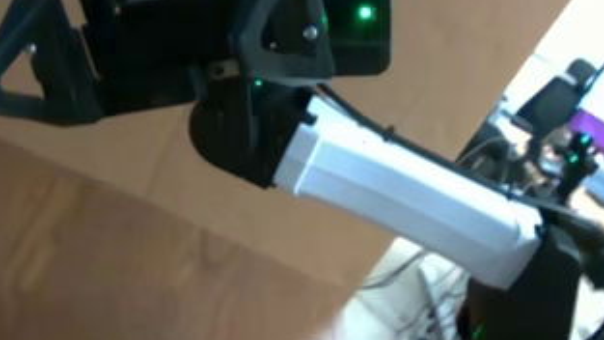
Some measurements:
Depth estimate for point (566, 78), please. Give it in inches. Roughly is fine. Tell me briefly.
Approximately 105 inches.
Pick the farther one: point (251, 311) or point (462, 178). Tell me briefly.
I think point (251, 311).
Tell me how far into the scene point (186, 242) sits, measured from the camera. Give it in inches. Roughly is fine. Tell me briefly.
That's 40 inches.
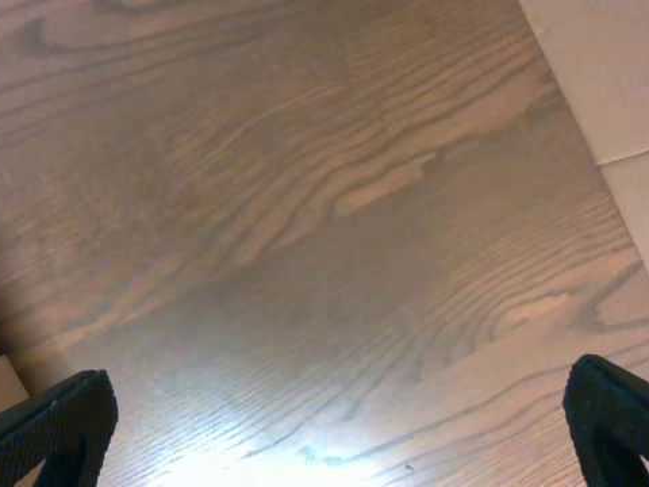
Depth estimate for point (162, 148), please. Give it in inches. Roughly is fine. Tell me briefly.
Approximately 16 inches.
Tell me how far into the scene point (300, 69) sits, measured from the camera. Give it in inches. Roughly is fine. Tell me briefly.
That's 17 inches.
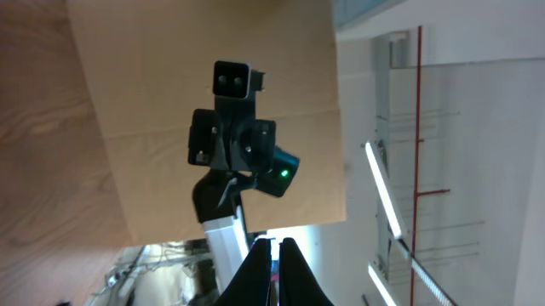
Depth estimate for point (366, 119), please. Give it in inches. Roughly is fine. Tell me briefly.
Approximately 134 inches.
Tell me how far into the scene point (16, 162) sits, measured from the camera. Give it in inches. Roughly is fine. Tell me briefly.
That's 22 inches.
